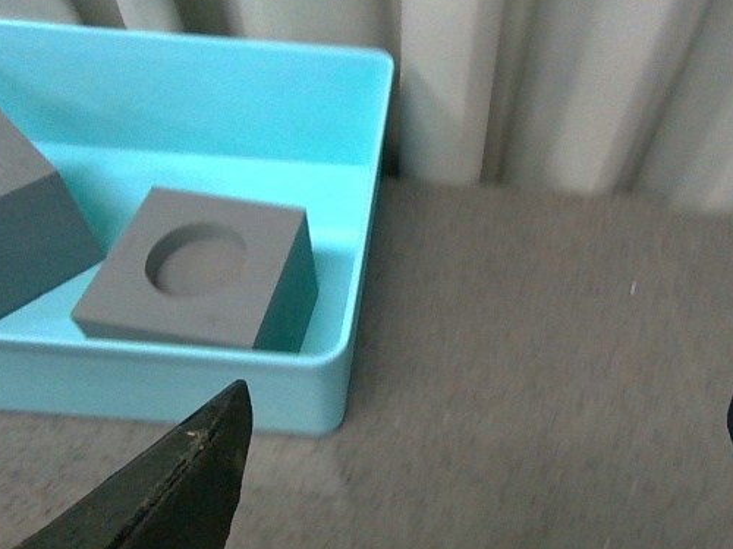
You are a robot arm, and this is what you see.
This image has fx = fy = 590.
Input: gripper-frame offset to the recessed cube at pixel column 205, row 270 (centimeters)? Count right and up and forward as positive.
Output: (-12.7, -8.6, 18.8)
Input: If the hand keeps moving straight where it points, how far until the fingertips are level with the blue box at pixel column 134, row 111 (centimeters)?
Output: 35.6
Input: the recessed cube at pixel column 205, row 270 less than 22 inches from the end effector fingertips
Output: yes
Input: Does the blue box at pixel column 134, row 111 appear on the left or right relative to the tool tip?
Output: left
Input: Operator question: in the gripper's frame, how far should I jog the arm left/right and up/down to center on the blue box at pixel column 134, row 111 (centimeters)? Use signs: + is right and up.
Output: (-23.1, -4.7)
